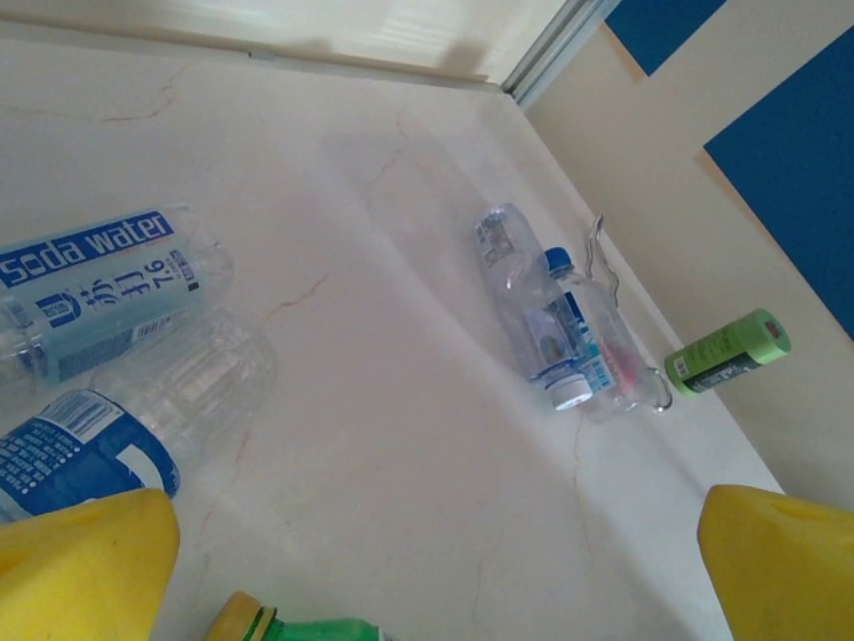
- Quick check: fingertips to the blue-labelled bottle located at (531,307), along the approach axis, how far? Tell me briefly.
- Roughly 0.340 meters.
- From the jaws, how far left or right is the blue-labelled bottle located at (531,307)? Tell me briefly.
- Around 0.085 meters right.
